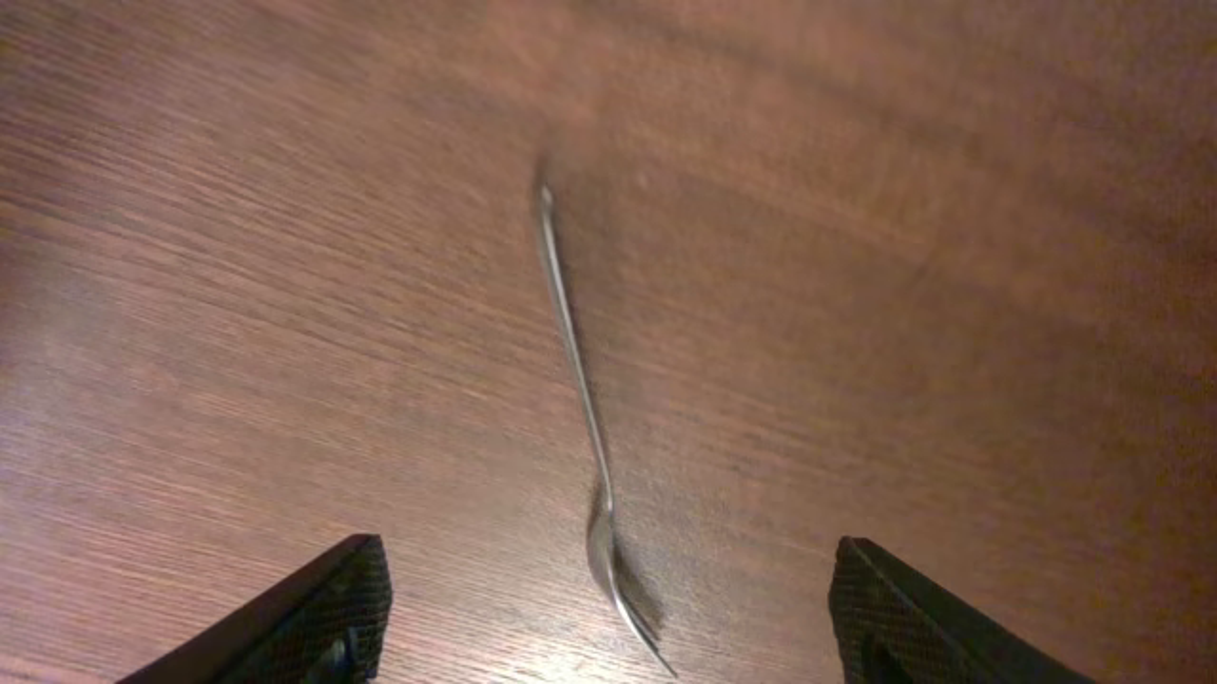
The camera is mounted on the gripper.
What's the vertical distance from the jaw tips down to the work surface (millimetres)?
142
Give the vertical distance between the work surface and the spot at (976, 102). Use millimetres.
0
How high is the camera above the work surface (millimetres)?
232
